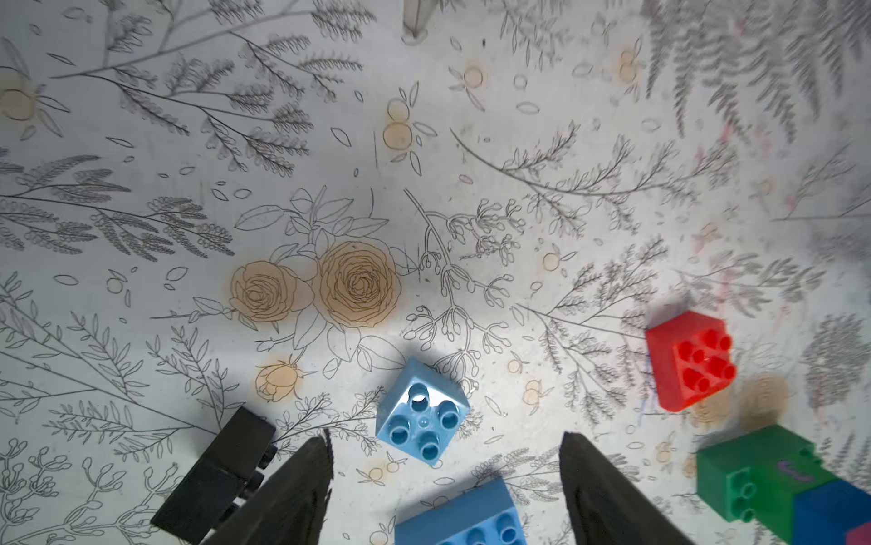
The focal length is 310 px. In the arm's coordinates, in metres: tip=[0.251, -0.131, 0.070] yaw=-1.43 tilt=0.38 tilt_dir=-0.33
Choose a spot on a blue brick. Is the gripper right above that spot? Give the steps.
Blue brick: at (424, 405)
Going straight down, the gripper lands at: (424, 384)
Offset right in the image ≈ 0.000 m
Offset up in the image ≈ -0.009 m
Image right, in the arm's axes = (cos(yaw), sin(yaw)) = (cos(-1.43), sin(-1.43)) = (0.140, -0.990)
Image up, in the arm's axes = (-sin(yaw), cos(yaw)) = (0.990, 0.140)
Move = offset right × image right + offset up × image up = 0.000 × (0.140, -0.990) + (-0.009) × (0.990, 0.140) = (-0.009, -0.001) m
Target = tip + move = (0.251, -0.131) + (-0.009, -0.001) = (0.242, -0.132) m
Distance to move = √((-0.009)² + (-0.001)²) = 0.009 m
Lined up (within 0.02 m)? 0.009 < 0.02, so yes
